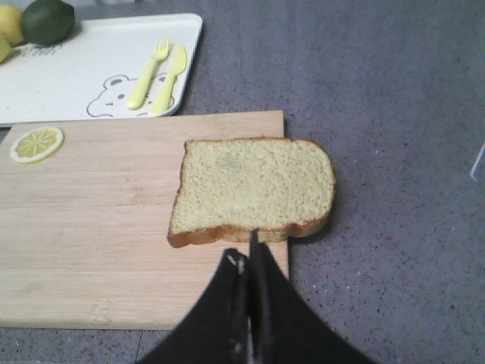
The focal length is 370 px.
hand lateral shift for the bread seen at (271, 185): Right by 0.023 metres
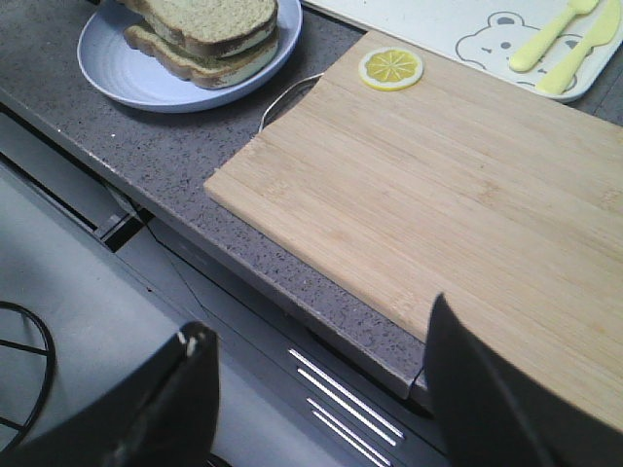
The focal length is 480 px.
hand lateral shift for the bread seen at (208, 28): Left by 0.095 metres
